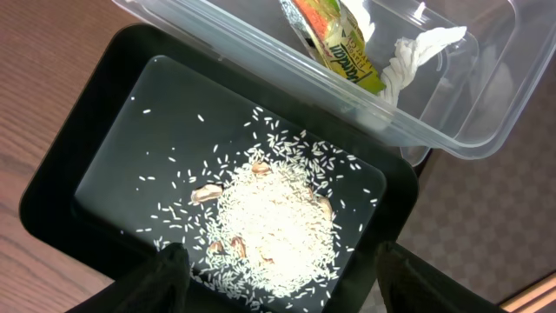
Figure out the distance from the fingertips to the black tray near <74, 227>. 23.8 cm.
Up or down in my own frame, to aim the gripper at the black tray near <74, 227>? Down.
